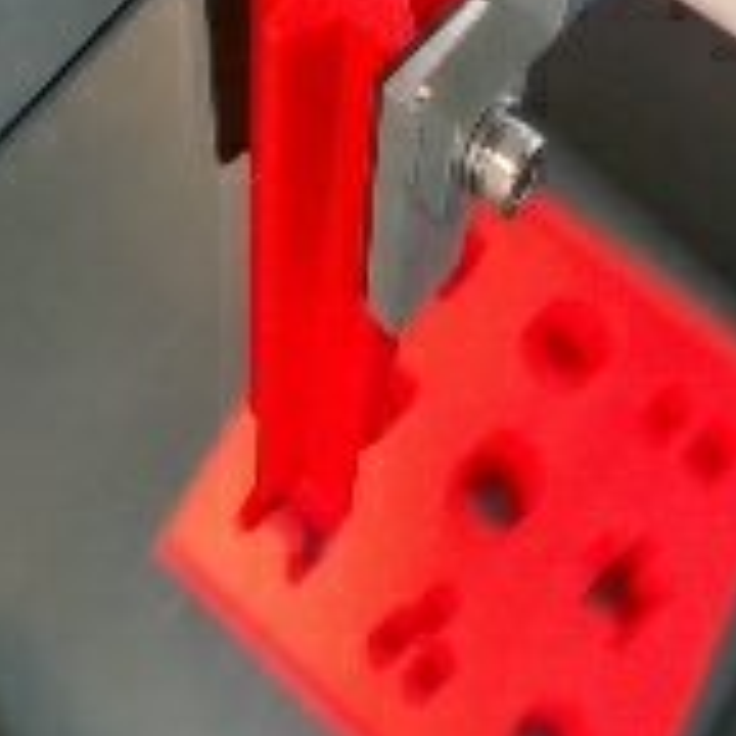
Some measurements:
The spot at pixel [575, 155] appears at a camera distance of 50.9 cm.
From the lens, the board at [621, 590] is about 40.8 cm away.
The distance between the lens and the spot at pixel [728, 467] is 40.5 cm.
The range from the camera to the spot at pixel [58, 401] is 46.2 cm.
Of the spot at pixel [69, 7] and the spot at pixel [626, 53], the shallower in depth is the spot at pixel [626, 53].
